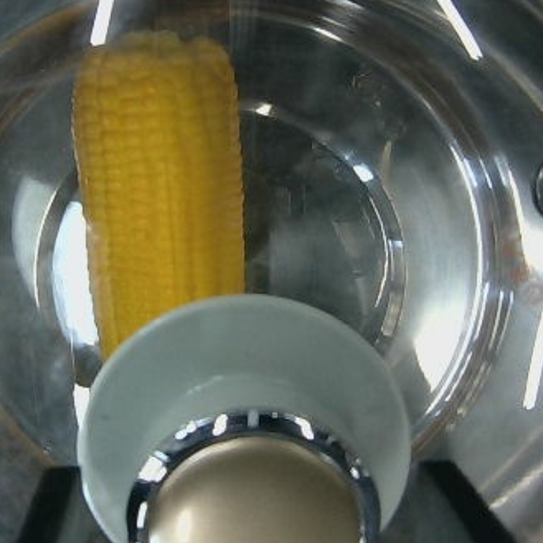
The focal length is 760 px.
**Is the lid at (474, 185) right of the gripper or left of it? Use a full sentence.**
To bring the tool in line with the lid at (474, 185), nudge it right.

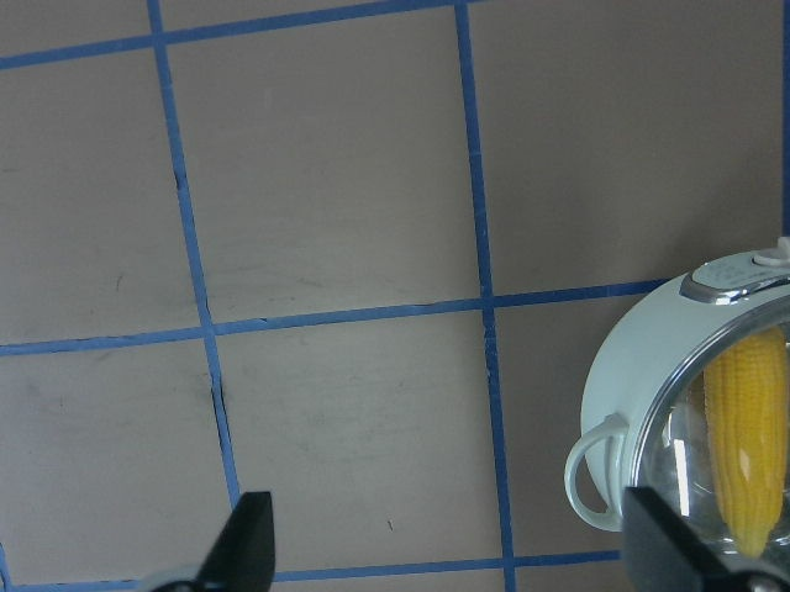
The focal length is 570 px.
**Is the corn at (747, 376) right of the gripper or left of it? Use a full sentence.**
To bring the tool in line with the corn at (747, 376), nudge it right.

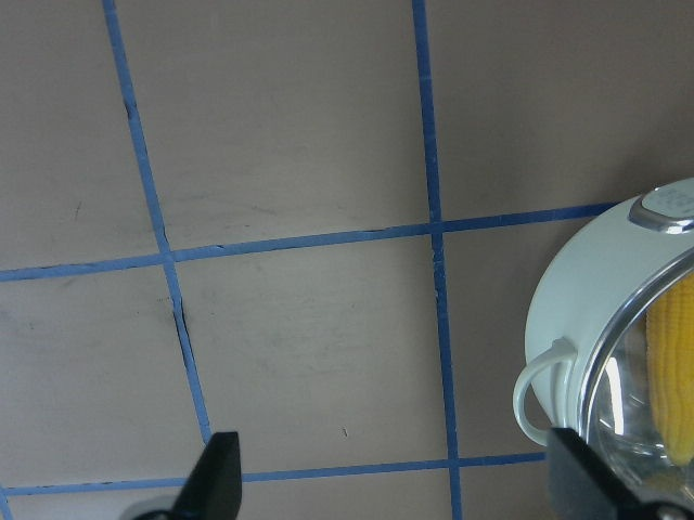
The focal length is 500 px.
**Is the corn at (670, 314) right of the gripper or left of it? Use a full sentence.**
To bring the tool in line with the corn at (670, 314), nudge it right.

